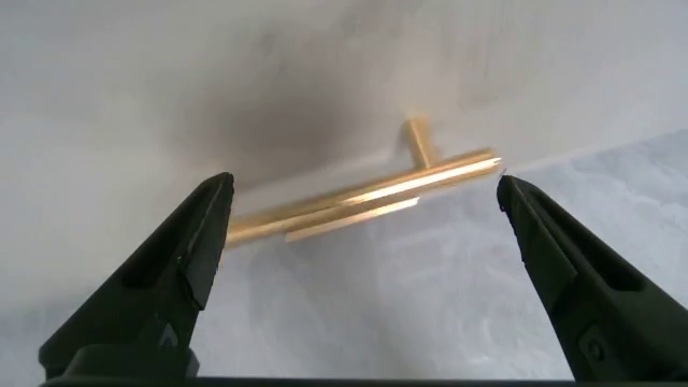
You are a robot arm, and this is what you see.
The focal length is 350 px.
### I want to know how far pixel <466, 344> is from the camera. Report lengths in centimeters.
The camera is 56.3 cm from pixel <466, 344>.

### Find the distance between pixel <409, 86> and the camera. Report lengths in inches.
Around 9.6 in.

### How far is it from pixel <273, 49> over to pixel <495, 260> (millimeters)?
I'd say 537 mm.

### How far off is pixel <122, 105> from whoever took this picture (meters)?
It's roughly 0.185 m from the lens.

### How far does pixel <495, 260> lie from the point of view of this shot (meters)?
The camera is 0.591 m from pixel <495, 260>.

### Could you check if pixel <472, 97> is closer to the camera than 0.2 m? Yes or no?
No

